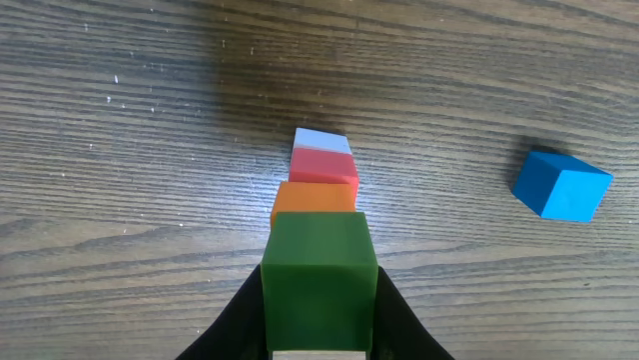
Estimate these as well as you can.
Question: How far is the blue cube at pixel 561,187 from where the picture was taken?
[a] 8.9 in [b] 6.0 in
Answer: b

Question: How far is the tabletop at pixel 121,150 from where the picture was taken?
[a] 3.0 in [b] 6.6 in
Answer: b

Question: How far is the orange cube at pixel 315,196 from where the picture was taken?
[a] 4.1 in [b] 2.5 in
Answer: a

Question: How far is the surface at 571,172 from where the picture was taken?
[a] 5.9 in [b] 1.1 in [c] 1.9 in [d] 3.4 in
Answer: a

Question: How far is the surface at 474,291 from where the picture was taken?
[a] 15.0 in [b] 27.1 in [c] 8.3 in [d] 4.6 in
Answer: c

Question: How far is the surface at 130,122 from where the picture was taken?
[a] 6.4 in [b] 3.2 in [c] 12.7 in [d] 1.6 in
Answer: a

